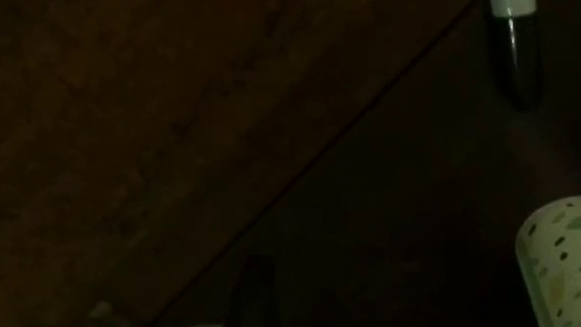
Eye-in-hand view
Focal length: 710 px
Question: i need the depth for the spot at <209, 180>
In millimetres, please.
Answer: about 381 mm

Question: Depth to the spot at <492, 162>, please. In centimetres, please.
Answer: about 38.3 cm

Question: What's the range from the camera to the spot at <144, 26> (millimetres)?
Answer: about 344 mm

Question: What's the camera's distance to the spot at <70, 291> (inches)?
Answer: about 16.1 in

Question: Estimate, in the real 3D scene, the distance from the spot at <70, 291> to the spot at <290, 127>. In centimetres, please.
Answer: about 15.9 cm

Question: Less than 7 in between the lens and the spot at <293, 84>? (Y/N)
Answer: N

